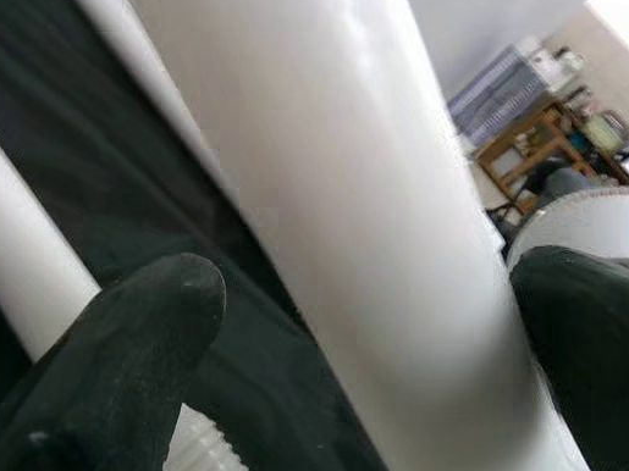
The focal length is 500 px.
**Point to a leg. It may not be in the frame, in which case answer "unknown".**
(330, 260)

